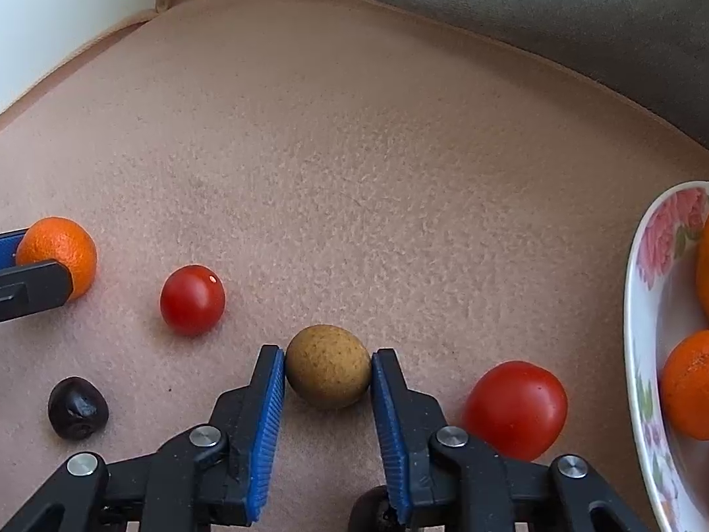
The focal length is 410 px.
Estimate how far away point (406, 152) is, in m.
0.182
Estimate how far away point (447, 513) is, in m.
0.065
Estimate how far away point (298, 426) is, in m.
0.123
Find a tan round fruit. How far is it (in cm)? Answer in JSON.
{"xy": [328, 365], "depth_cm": 11.3}
